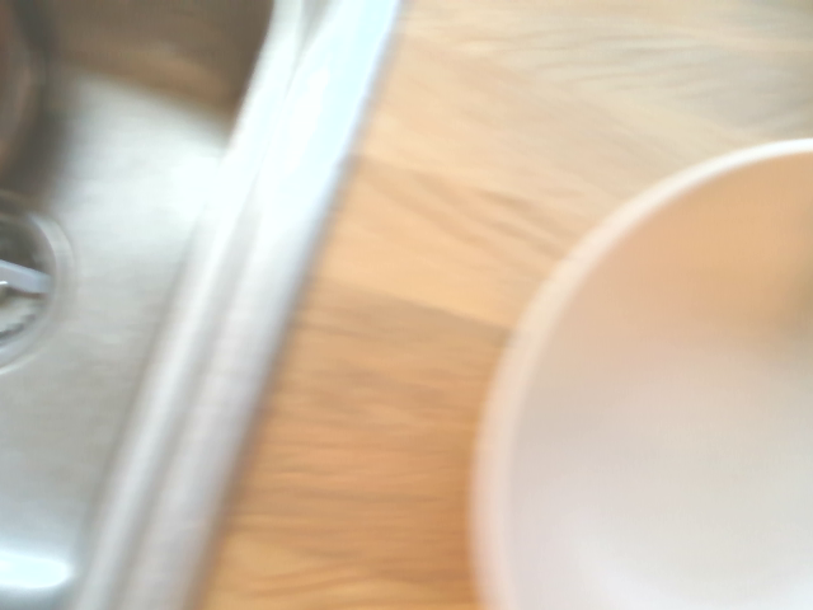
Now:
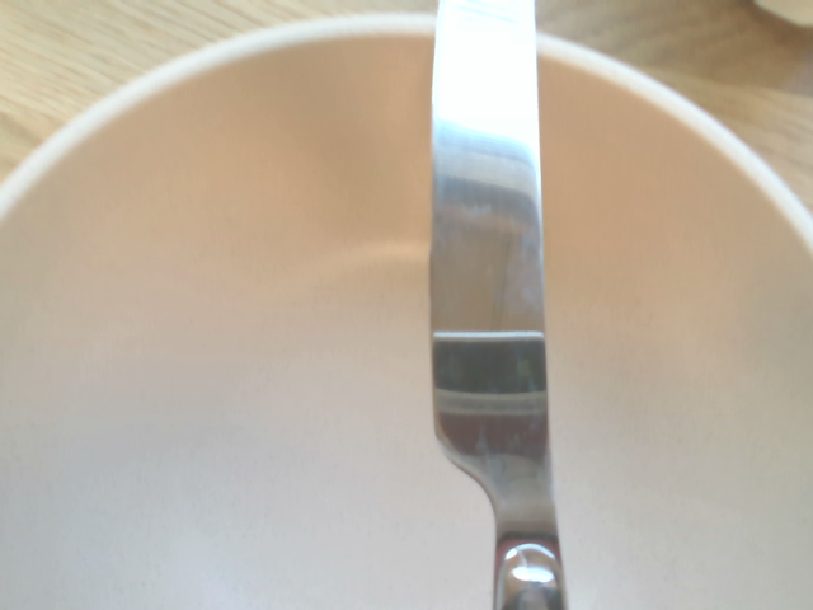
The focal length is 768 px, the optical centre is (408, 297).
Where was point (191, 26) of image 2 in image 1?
[559, 118]
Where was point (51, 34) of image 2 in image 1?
[451, 115]
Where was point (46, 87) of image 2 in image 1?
[444, 155]
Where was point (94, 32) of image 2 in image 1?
[484, 116]
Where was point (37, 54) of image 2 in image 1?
[439, 129]
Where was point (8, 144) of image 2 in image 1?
[412, 196]
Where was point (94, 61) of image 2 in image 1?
[483, 139]
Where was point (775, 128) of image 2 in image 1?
out of view
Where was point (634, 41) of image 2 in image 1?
out of view
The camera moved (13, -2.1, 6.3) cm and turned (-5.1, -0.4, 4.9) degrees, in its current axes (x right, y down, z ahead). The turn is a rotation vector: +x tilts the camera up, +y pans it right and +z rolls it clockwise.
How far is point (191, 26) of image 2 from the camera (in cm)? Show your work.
Same point in image 1: (559, 118)
Lens distortion: small
Corrected for the turn = (559, 118) rotated by (5.1, 0.4, -4.9) degrees = (549, 31)
Disparity in x = 549 - 191 = 358 px
Pixels from centre = 549 - 408 = 141 px
Depth = (focal length * move right - pixels from centre * move ahead) / disparity = (768 * 13 - 141 * 6.3) / 358 = (9984 - 888.3) / 358 = 9095.7 / 358 = 25.4 cm
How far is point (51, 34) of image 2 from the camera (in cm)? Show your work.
Same point in image 1: (451, 115)
Lens distortion: small
Corrected for the turn = (451, 115) rotated by (5.1, 0.4, -4.9) degrees = (438, 38)
Disparity in x = 438 - 51 = 387 px
Pixels from centre = 438 - 408 = 30 px
Depth = (focal length * move right - pixels from centre * move ahead) / disparity = (768 * 13 - 30 * 6.3) / 387 = (9984 - 189) / 387 = 9795 / 387 = 25.3 cm
